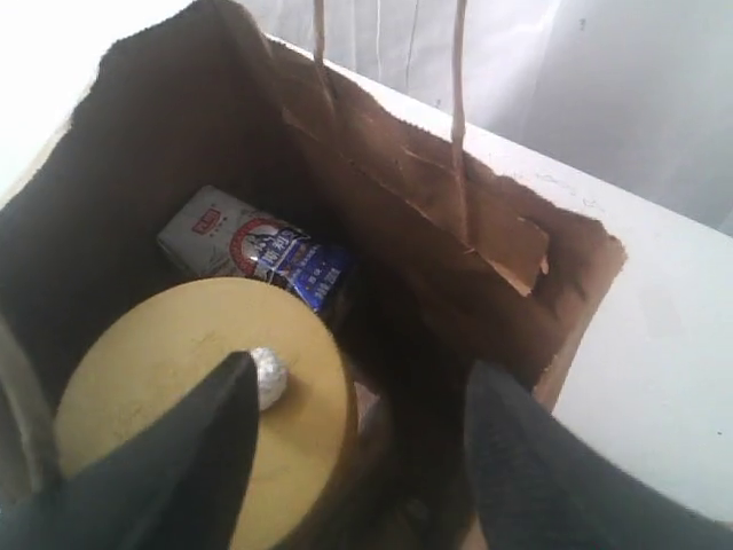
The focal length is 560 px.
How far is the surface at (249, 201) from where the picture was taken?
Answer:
Roughly 33.9 cm from the viewpoint.
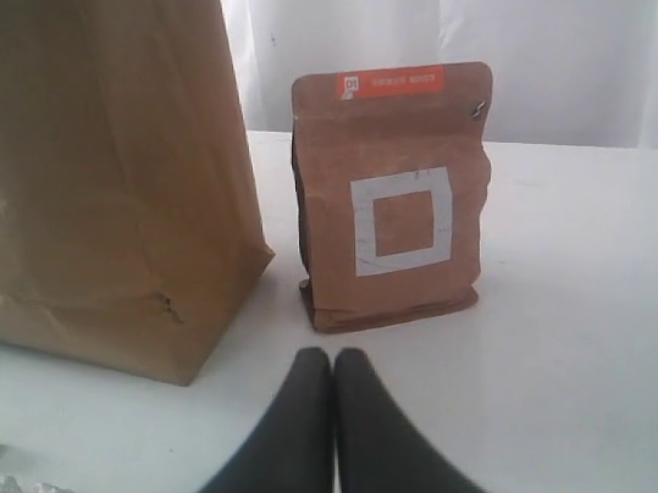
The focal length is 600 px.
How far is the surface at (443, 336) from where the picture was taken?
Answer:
Roughly 42.7 cm from the viewpoint.
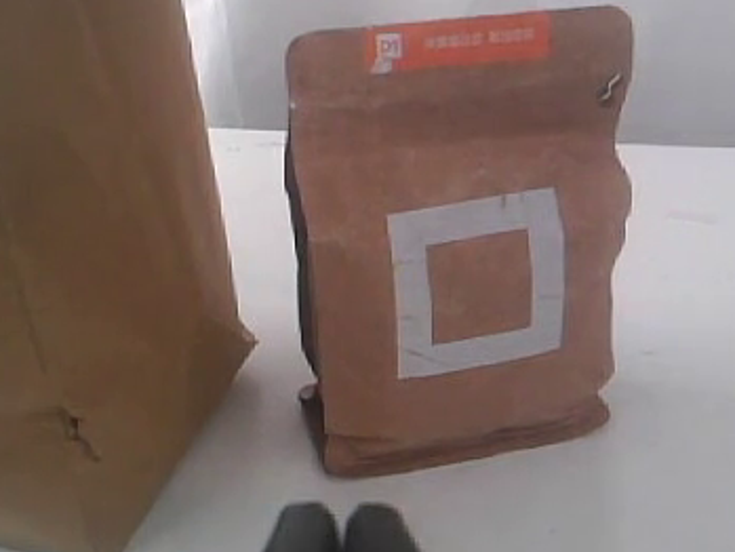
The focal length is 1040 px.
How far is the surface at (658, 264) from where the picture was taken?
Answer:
Roughly 59.5 cm from the viewpoint.
